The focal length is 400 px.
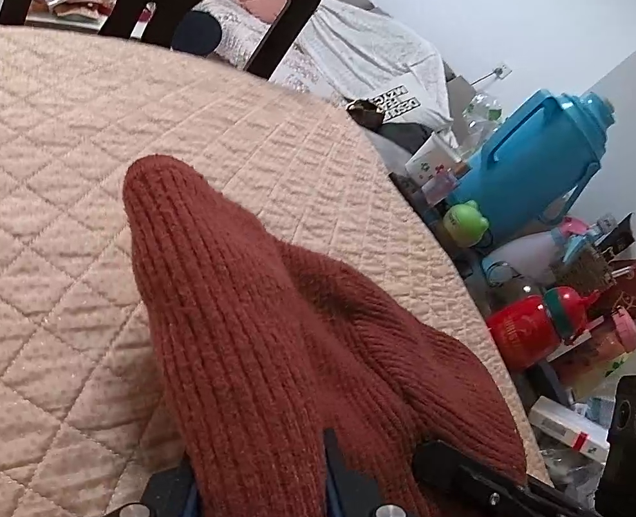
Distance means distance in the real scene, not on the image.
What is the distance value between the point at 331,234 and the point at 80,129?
20.4cm

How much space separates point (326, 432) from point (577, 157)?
63.5 cm

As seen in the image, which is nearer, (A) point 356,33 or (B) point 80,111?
(B) point 80,111

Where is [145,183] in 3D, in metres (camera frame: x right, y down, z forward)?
(-0.062, -0.030, 0.134)

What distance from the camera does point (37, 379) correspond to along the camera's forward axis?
0.386ft

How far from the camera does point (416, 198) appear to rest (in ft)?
1.764

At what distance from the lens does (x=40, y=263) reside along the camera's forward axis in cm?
14.7

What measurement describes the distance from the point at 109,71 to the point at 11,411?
27.9 centimetres

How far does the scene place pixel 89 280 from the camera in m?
0.159

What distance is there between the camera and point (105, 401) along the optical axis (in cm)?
13.2

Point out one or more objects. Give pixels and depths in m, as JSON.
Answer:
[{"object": "rust-brown knitted hat", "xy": [241, 311], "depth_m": 0.112}, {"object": "blue jug", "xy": [537, 163], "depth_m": 0.559}, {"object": "red bottle", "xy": [524, 330], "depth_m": 0.425}]

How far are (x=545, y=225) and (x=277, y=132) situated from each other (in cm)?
48.7

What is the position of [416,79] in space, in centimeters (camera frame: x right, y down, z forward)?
(50.4, -89.5, 178.3)

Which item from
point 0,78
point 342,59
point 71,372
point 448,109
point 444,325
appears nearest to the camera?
point 71,372

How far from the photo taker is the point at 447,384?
17.6 centimetres

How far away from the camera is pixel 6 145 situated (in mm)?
167

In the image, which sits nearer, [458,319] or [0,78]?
[0,78]

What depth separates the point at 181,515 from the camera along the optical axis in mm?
69
